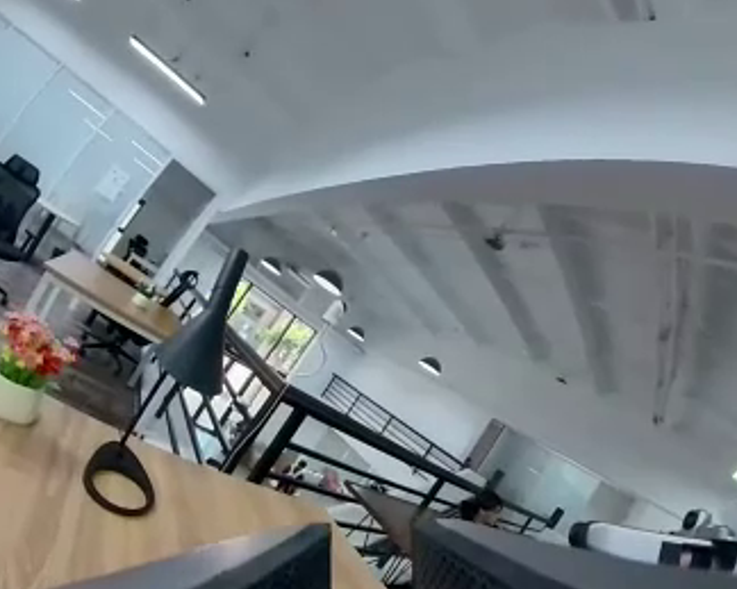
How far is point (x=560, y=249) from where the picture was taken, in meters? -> Roughly 3.256 m
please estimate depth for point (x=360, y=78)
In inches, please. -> Roughly 128.0 in
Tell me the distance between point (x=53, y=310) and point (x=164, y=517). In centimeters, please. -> Roughly 351.9 cm
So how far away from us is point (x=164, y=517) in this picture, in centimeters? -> Roughly 51.2 cm
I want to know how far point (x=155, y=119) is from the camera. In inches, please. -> Roughly 171.2 in
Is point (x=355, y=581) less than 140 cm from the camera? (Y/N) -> Y
